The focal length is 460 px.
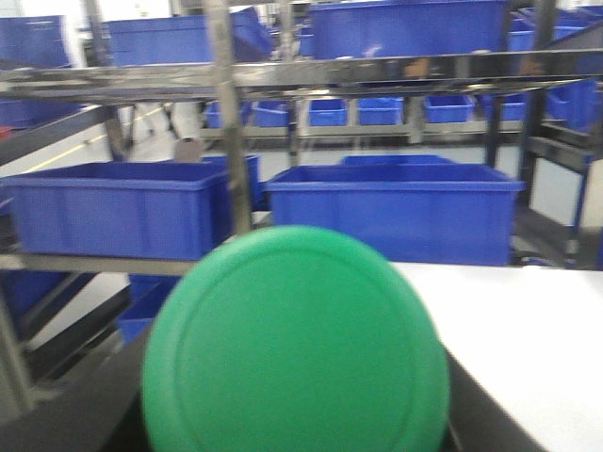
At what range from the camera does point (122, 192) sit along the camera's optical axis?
0.963 m

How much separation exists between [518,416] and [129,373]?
556 mm

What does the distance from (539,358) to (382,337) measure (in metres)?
0.634

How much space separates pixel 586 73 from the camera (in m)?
0.753

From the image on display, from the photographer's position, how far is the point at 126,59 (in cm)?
128.5

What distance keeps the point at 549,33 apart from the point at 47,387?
64.96 inches

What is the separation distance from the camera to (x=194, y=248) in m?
0.970

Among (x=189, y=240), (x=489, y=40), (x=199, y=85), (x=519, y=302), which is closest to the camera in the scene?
(x=519, y=302)

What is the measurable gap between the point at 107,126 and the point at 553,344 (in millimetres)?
1517

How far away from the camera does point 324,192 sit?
35.23 inches

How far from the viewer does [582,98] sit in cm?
146.2

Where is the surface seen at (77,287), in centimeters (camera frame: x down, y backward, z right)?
(27.0, -154.4, -69.7)

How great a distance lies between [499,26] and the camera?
3.592 feet

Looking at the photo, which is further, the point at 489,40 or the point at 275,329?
the point at 489,40

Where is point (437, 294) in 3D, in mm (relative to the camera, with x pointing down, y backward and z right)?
(140, -740, 234)

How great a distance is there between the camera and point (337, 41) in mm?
1174

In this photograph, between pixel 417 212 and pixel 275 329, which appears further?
pixel 417 212
